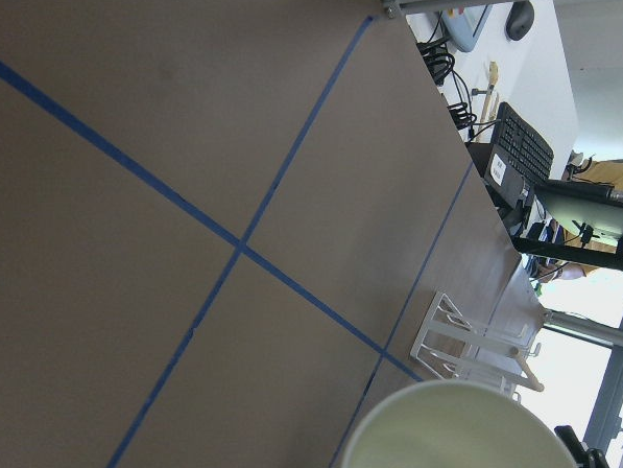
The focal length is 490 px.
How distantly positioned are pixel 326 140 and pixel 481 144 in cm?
60.4

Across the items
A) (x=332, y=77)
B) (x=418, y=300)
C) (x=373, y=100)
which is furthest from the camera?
(x=418, y=300)

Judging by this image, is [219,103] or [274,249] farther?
[274,249]

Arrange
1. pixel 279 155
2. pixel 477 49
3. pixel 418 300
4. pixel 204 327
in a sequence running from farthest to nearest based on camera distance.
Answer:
pixel 477 49
pixel 418 300
pixel 279 155
pixel 204 327

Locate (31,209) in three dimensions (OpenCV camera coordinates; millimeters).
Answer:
(-219, -19, 377)

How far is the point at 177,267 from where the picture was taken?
487mm

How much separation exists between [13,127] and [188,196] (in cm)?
16.4

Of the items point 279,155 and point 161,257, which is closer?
point 161,257

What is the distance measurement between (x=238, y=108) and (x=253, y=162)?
60mm

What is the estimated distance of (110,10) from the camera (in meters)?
0.393

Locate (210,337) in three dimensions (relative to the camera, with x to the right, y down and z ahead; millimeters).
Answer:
(-112, 115, 535)

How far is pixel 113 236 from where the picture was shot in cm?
43.0

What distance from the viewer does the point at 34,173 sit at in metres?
0.374

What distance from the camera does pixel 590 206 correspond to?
1066mm

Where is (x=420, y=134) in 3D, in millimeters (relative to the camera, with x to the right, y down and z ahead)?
(172, -158, 772)

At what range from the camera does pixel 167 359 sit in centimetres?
49.9

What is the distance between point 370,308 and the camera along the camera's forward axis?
0.765 m

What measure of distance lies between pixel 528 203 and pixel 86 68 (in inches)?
48.12

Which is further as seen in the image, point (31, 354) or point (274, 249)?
point (274, 249)

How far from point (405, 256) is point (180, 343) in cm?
43.2

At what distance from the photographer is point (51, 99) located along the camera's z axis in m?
0.373

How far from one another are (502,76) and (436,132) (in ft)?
1.673

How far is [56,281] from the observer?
40.1 cm
